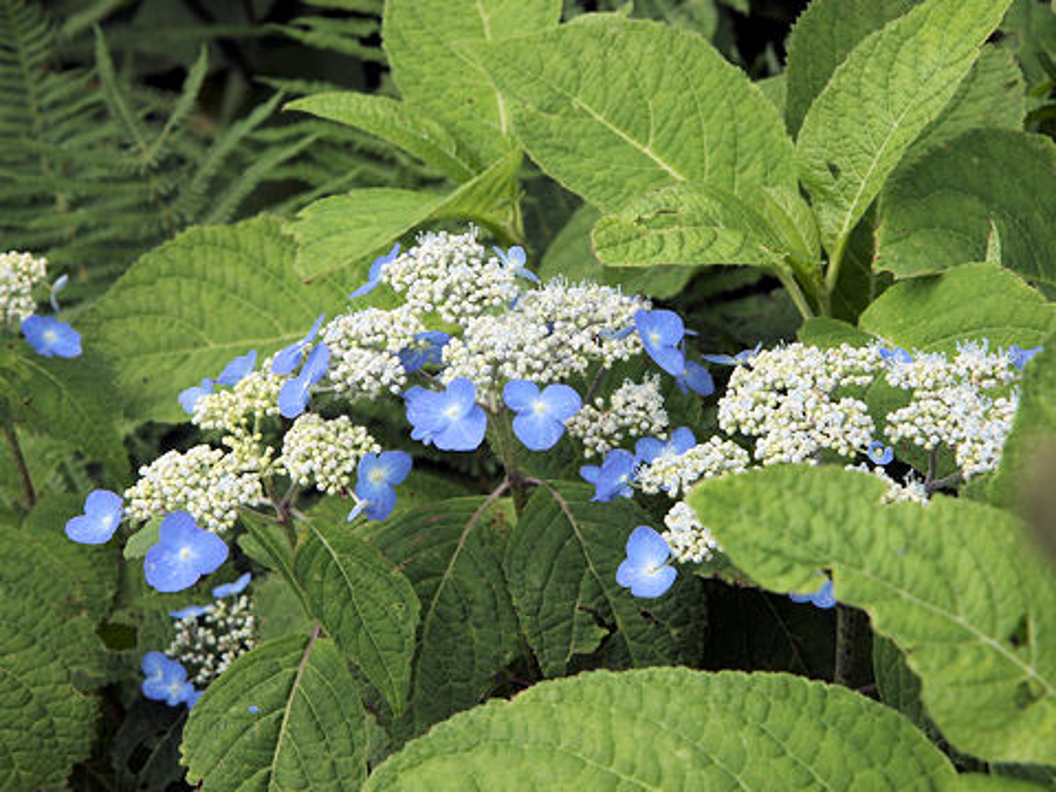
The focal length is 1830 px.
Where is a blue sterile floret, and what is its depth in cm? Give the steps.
Pixel: (183, 553)
Endpoints: (148, 581), (207, 531)
Size in pixels = sqrt((207 - 148)^2 + (581 - 531)^2) = 77 px
True size ≈ 2.7 cm
Distance from the camera = focal length * true size / size in pixels = 1830 * 2.7 / 77 = 64.2 cm
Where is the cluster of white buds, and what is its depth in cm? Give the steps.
Pixel: (194, 487)
Endpoints: (126, 491), (260, 487)
Size in pixels = sqrt((260 - 126)^2 + (491 - 487)^2) = 134 px
True size ≈ 4.7 cm
Distance from the camera = focal length * true size / size in pixels = 1830 * 4.7 / 134 = 64.2 cm
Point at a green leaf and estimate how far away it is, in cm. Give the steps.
Pixel: (636, 111)
Endpoints: (485, 67), (790, 150)
Size in pixels = sqrt((790 - 485)^2 + (150 - 67)^2) = 316 px
True size ≈ 13.0 cm
Distance from the camera = focal length * true size / size in pixels = 1830 * 13.0 / 316 = 75.3 cm
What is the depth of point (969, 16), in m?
0.705
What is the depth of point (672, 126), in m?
0.757
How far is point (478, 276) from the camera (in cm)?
67.5
